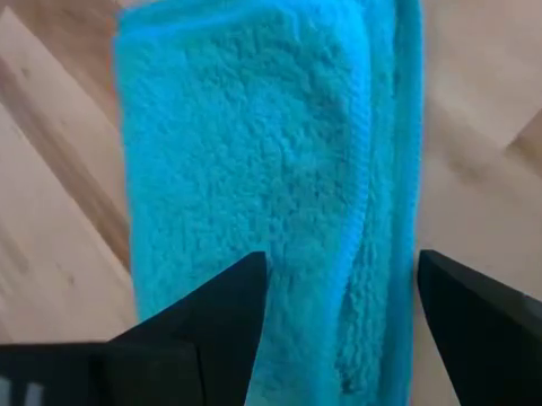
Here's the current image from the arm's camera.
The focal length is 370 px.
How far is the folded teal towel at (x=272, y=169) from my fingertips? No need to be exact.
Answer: 4 cm
